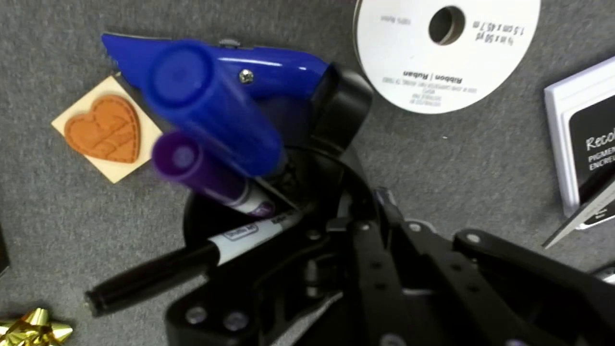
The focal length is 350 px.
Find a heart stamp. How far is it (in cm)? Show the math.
Location: (101, 131)
Opposite edges: (99, 158), (108, 95)
Size in pixels = sqrt((108 - 99)^2 + (158 - 95)^2) = 64 px
True size: about 4.1 cm
Depth = focal length * true size / size in pixels = 350 * 4.1 / 64 = 22.4 cm
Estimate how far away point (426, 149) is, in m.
0.252
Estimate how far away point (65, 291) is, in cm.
30.0
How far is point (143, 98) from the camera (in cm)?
22.4
